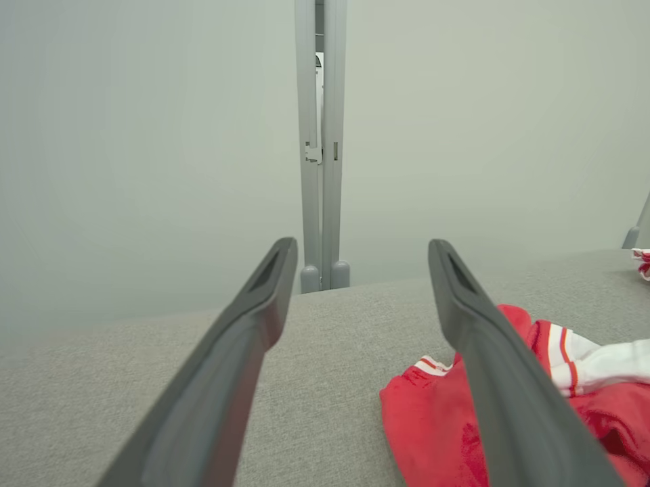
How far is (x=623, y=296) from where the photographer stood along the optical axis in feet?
1.27

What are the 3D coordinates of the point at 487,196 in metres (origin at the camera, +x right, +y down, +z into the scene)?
(0.381, -0.110, 0.737)

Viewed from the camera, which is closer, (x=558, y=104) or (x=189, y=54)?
(x=189, y=54)

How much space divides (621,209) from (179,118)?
3.737 feet

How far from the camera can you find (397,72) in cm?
57.6

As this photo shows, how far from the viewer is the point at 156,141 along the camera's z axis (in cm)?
54.7

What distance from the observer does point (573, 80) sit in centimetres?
65.5

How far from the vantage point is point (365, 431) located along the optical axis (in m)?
0.24

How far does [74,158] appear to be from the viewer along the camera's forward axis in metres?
0.53

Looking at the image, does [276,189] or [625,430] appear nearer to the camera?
[625,430]

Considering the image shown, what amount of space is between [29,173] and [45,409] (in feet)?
1.39

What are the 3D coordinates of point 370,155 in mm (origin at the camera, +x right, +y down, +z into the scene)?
(91, -172, 635)

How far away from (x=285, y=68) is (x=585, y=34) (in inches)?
24.77

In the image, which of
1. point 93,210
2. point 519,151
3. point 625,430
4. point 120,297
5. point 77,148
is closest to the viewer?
point 625,430

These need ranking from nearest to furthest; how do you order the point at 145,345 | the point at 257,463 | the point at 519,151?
the point at 257,463
the point at 145,345
the point at 519,151

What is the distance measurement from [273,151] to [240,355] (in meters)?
0.56

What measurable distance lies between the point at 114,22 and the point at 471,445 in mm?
637

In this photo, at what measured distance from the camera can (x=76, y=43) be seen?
469 millimetres

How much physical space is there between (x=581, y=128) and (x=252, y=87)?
2.449 ft

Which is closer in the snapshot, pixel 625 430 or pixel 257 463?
pixel 625 430

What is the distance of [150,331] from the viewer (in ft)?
1.18

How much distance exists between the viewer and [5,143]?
0.50 metres

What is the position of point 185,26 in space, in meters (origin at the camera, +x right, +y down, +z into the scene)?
(-0.206, -0.322, 0.486)
